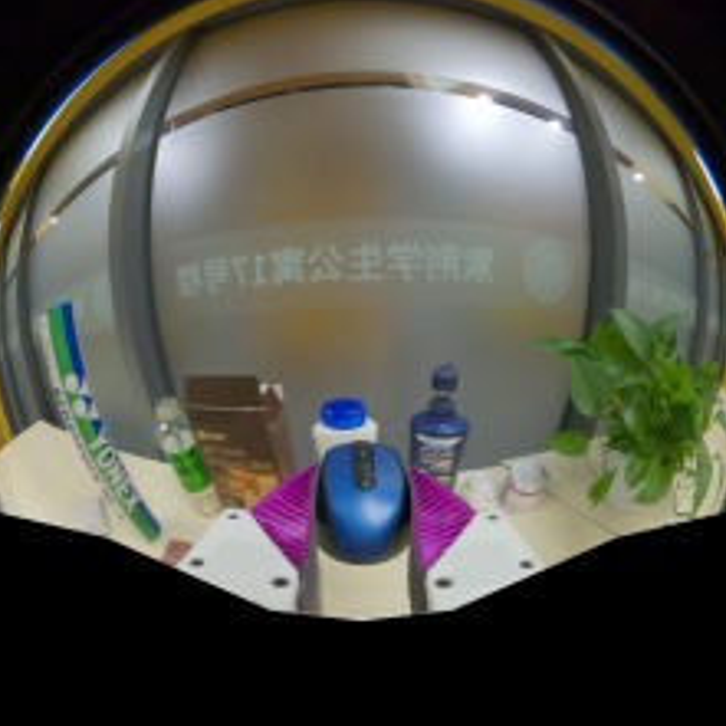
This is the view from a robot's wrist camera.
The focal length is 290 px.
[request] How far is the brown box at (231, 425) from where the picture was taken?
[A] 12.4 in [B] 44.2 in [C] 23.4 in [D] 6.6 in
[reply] [A]
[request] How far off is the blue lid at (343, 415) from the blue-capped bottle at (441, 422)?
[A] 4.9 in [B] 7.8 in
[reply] [A]
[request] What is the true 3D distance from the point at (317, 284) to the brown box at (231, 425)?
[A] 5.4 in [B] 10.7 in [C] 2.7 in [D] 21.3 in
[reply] [B]
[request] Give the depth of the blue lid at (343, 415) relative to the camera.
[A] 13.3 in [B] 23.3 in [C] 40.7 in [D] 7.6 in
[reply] [A]
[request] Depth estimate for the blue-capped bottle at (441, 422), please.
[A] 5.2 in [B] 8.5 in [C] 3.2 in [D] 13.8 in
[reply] [D]
